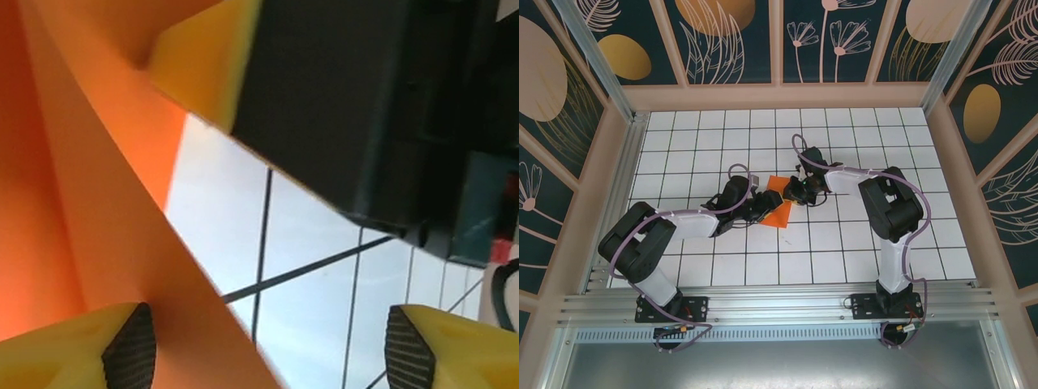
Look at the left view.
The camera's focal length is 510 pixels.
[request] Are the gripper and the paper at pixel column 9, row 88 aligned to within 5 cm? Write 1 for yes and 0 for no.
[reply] 0
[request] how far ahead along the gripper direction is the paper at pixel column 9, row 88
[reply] The fingertips would come level with the paper at pixel column 9, row 88 after a forward move of 4.0 cm.
